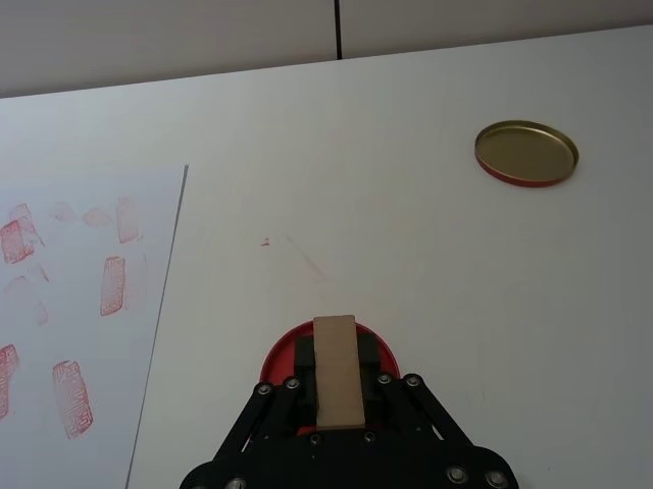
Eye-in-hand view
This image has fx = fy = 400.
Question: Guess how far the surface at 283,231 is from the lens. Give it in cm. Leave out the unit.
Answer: 25.5

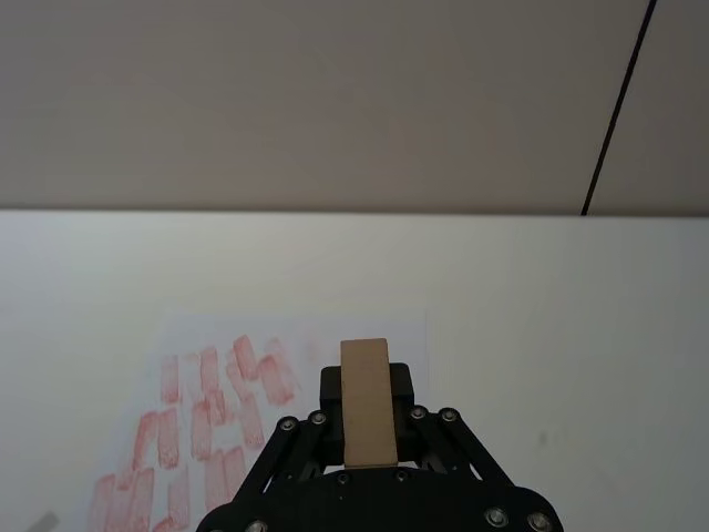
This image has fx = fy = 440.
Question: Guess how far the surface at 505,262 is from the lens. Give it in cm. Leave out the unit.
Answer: 35.2

